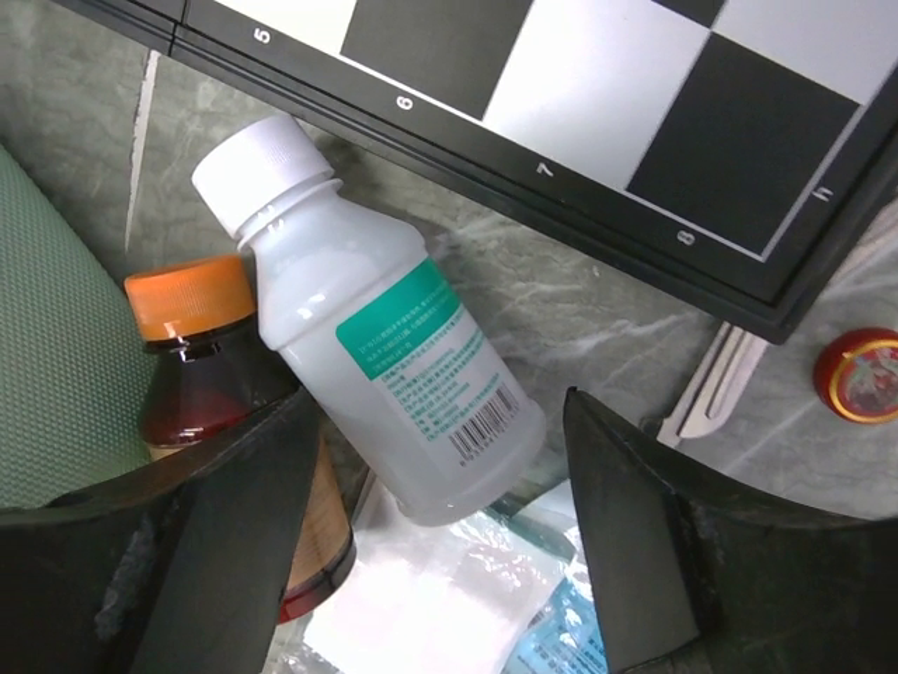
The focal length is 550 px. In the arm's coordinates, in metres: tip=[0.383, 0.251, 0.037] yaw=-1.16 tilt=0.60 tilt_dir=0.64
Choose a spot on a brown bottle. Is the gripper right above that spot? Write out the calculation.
Brown bottle: at (216, 375)
Going straight down, the gripper lands at: (440, 402)
Error right in the picture ≈ -0.053 m
Error up in the picture ≈ 0.012 m
Picture right, in the arm's axes = (cos(yaw), sin(yaw)) = (cos(-1.16), sin(-1.16)) = (0.399, -0.917)
Picture up, in the arm's axes = (-sin(yaw), cos(yaw)) = (0.917, 0.399)
Move = error right · picture right + error up · picture up = -0.053 · (0.399, -0.917) + 0.012 · (0.917, 0.399) = (-0.010, 0.053) m
Goal = tip + move = (0.383, 0.251) + (-0.010, 0.053) = (0.373, 0.304) m
Length of the move = √((-0.010)² + 0.053²) = 0.054 m
Lined up (within 0.02 m)? 0.054 ≥ 0.02, so no
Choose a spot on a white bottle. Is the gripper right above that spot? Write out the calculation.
White bottle: at (359, 309)
Going straight down, the gripper lands at: (440, 402)
Error right in the picture ≈ -0.012 m
Error up in the picture ≈ 0.032 m
Picture right, in the arm's axes = (cos(yaw), sin(yaw)) = (cos(-1.16), sin(-1.16)) = (0.399, -0.917)
Picture up, in the arm's axes = (-sin(yaw), cos(yaw)) = (0.917, 0.399)
Move = error right · picture right + error up · picture up = -0.012 · (0.399, -0.917) + 0.032 · (0.917, 0.399) = (0.025, 0.024) m
Goal = tip + move = (0.383, 0.251) + (0.025, 0.024) = (0.408, 0.275) m
Length of the move = √(0.025² + 0.024²) = 0.035 m
Lined up (within 0.02 m)? 0.035 ≥ 0.02, so no
